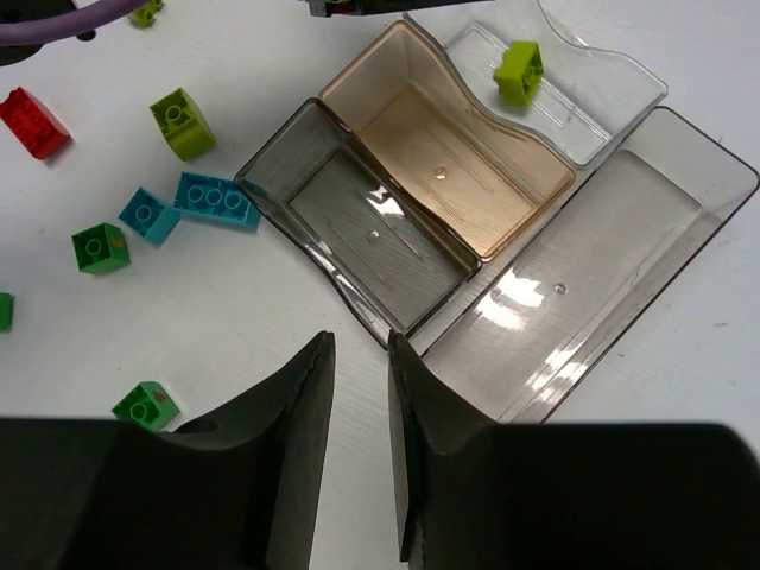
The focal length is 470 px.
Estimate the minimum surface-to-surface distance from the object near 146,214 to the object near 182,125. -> Roughly 38mm
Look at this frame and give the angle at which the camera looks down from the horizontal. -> Roughly 78 deg
